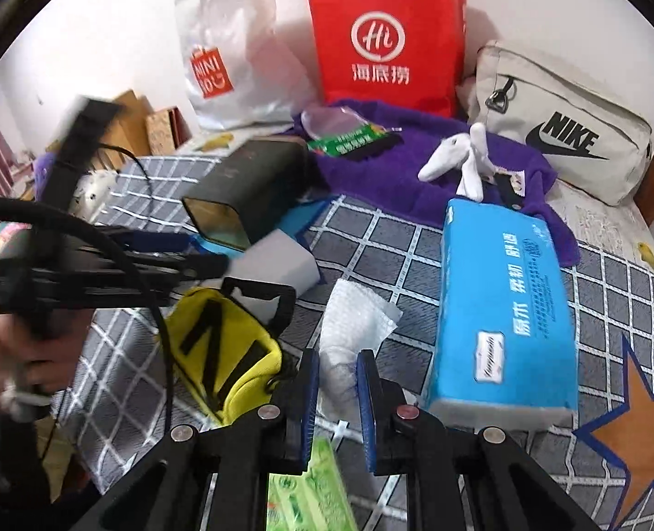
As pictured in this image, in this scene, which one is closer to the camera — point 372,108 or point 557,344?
point 557,344

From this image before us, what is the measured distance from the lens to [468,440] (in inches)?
2.47

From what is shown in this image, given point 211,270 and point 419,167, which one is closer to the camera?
point 211,270

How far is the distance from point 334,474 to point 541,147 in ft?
1.46

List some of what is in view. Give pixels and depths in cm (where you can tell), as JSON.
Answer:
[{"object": "pale grey Nike pouch", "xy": [562, 125]}, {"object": "black strap", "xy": [287, 307], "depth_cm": 17.6}]

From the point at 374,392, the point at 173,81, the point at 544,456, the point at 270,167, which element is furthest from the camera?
the point at 173,81

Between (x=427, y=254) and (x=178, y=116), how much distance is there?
0.87 meters

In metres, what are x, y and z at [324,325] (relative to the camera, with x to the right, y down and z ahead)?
(-0.001, 0.031, 0.144)

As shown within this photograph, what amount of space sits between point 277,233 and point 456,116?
14.13 inches

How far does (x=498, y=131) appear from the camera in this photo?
323 millimetres

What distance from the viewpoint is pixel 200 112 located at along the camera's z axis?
0.47 meters

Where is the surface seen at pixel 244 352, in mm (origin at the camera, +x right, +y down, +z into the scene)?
(-50, 51, 159)

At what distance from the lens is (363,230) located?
26.2 cm

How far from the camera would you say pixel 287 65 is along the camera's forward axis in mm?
395

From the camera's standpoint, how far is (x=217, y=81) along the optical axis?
0.38 meters

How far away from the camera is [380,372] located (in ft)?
0.57

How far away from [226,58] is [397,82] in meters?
0.27

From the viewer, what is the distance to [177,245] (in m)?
0.23
